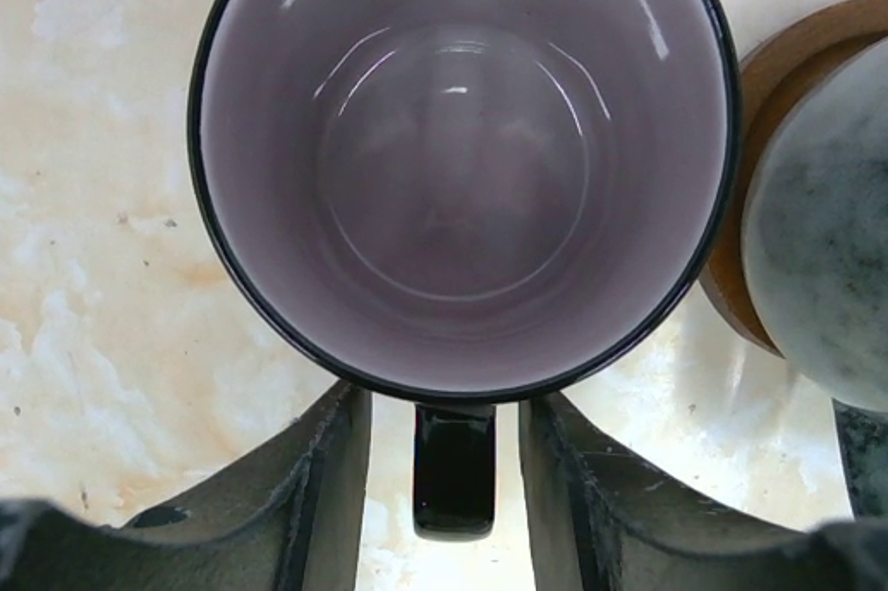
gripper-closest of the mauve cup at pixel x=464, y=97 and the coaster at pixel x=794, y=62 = the mauve cup
